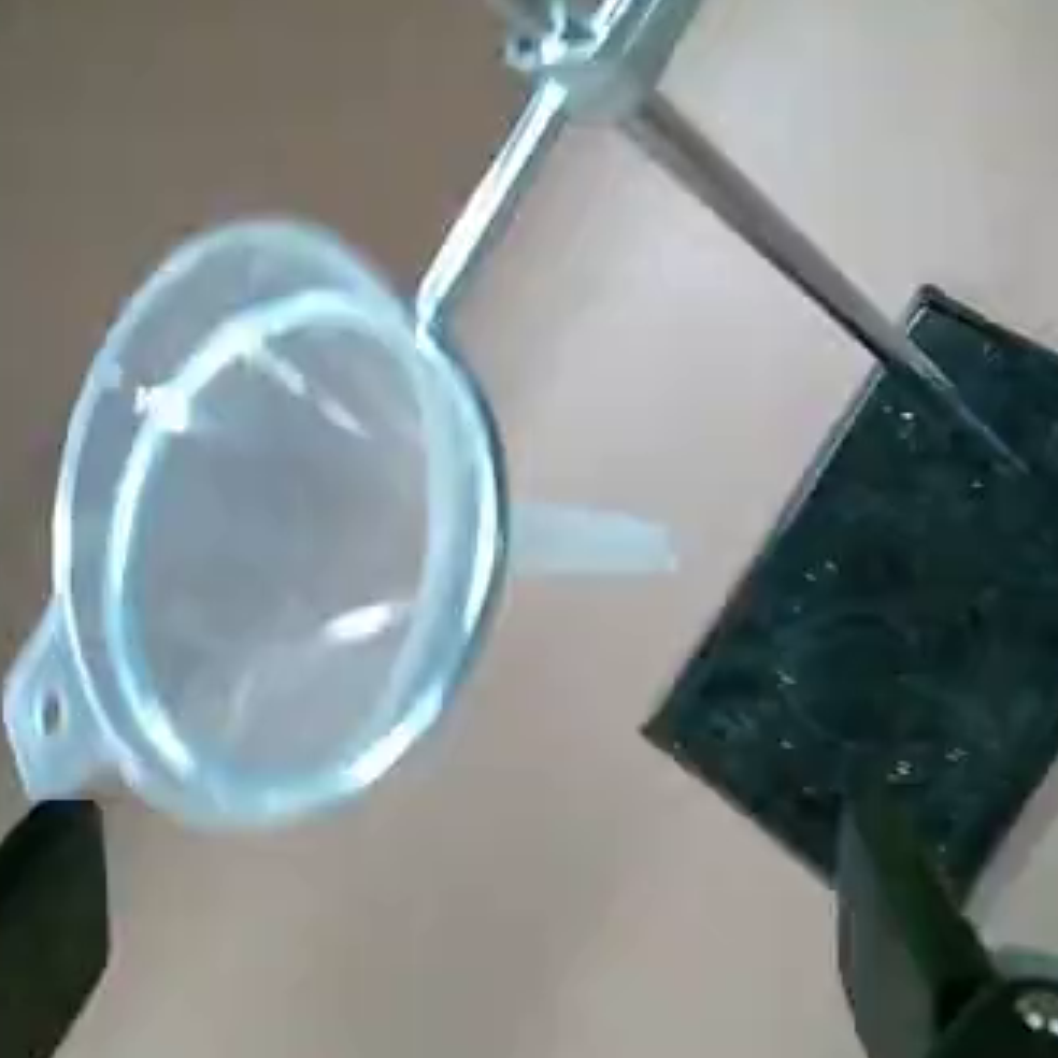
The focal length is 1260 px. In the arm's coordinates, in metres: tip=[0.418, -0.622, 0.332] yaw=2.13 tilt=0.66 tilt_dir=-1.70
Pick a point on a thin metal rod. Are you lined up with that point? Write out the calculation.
Thin metal rod: pixel (772, 233)
Where the gripper would land if it went straight down: (1040, 789)
Offset right in the picture ≈ 0.007 m, after correcting for the viewing angle (in raw pixels, the point is left of the landing spot)
Offset up in the picture ≈ 0.110 m
Picture right, in the arm's axes = (cos(yaw), sin(yaw)) = (cos(2.13), sin(2.13)) = (-0.531, 0.848)
Picture up, in the arm's axes = (-sin(yaw), cos(yaw)) = (-0.848, -0.531)
Move = offset right × picture right + offset up × picture up = 0.007 × (-0.531, 0.848) + 0.110 × (-0.848, -0.531) = (-0.097, -0.052) m
Target = tip + move = (0.418, -0.622) + (-0.097, -0.052) = (0.321, -0.674) m
Distance to move = √((-0.097)² + (-0.052)²) = 0.110 m
Lined up (within 0.02 m)? 0.110 ≥ 0.02, so no
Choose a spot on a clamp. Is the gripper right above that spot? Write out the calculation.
Clamp: pixel (620, 27)
Where the gripper would land if it went straight down: (1040, 789)
Offset right in the picture ≈ 0.015 m, after correcting for the viewing angle (in raw pixels, the point is left of the landing spot)
Offset up in the picture ≈ 0.113 m
Picture right, in the arm's axes = (cos(yaw), sin(yaw)) = (cos(2.13), sin(2.13)) = (-0.531, 0.848)
Picture up, in the arm's axes = (-sin(yaw), cos(yaw)) = (-0.848, -0.531)
Move = offset right × picture right + offset up × picture up = 0.015 × (-0.531, 0.848) + 0.113 × (-0.848, -0.531) = (-0.104, -0.047) m
Target = tip + move = (0.418, -0.622) + (-0.104, -0.047) = (0.314, -0.669) m
Distance to move = √((-0.104)² + (-0.047)²) = 0.114 m
Lined up (within 0.02 m)? 0.114 ≥ 0.02, so no
